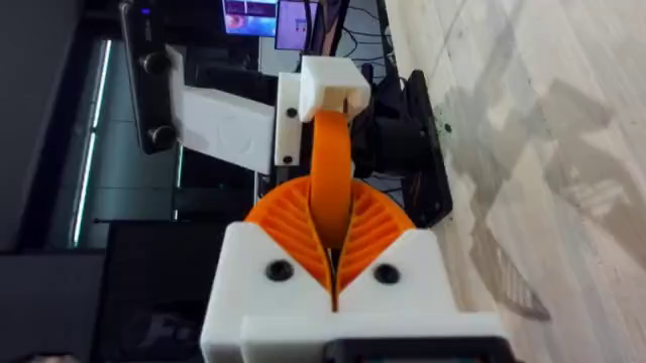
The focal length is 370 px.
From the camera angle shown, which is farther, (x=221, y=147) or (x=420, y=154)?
(x=420, y=154)

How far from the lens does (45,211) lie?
1.915 m

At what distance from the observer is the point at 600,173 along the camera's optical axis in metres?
0.228

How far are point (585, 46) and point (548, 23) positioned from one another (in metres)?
0.043

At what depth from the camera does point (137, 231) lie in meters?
1.412

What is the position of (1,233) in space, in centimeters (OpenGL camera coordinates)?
(-142.0, -24.9, -160.6)

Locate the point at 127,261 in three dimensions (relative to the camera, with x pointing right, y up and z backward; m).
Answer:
(-0.736, -0.315, -1.358)

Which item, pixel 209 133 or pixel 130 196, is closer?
pixel 209 133

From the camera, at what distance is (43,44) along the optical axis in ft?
6.716

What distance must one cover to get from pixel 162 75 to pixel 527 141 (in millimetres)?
297

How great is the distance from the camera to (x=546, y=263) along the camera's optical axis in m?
0.269

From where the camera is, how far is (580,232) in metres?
0.240

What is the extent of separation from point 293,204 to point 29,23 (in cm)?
253.6

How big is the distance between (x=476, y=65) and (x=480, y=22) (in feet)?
0.129

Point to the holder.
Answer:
[329,83]

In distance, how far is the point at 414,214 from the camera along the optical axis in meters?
0.465

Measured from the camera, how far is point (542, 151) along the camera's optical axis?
10.82 inches
